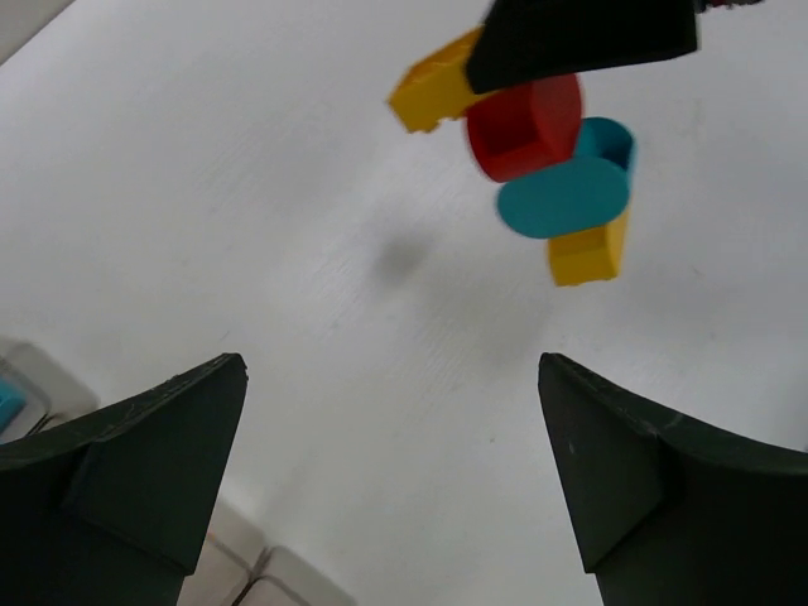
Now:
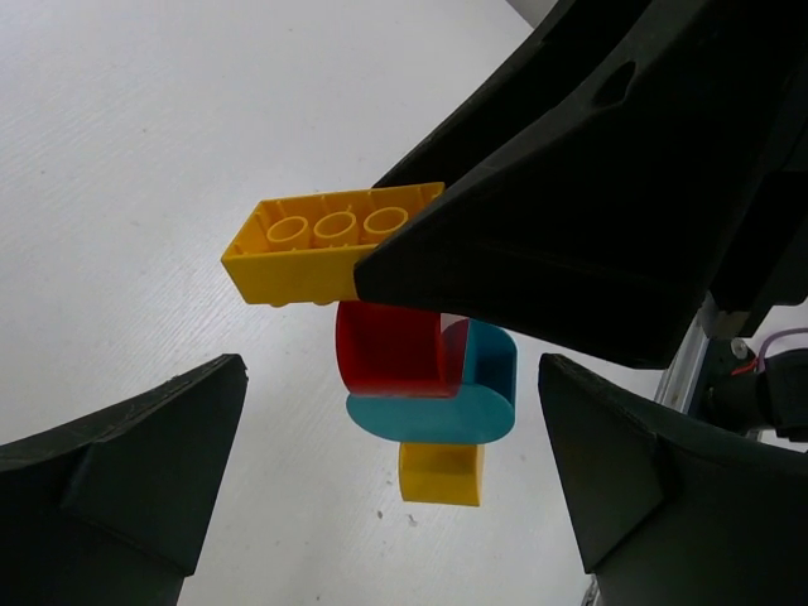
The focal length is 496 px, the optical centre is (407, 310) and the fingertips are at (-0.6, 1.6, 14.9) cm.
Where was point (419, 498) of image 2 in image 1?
[569, 281]
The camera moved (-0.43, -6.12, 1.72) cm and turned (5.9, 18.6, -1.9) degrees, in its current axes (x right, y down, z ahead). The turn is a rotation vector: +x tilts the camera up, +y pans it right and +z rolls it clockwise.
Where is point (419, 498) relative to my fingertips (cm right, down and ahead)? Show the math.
In image 1: (569, 281)
Lens distortion: small
With the camera's turn undone = (569, 281) rotated by (-5.9, -18.6, 1.9) degrees = (402, 335)
Disparity in y = 335 - 498 = -163 px
Pixels from centre = 335 - 310 = 25 px
Depth = (focal length * move down - pixels from centre * move ahead) / disparity = (496 * (-6.12) - 25 * 1.72) / (-163) = (-3035.52 - 43) / (-163) = -3078.52 / (-163) = 18.9 cm
Right of the camera = (x - centre x) * depth / focal length = (419 - 407) * 18.9 / 496 = 0.5 cm
Down from the camera = (y - centre y) * depth / focal length = (498 - 310) * 18.9 / 496 = 7.2 cm
From the fingertips = (right, down, depth) - fingertips = (0.5, 7.2, 18.9) - (-0.6, 1.6, 14.9) = (1.1, 5.6, 4.0) cm
Between the fingers? no
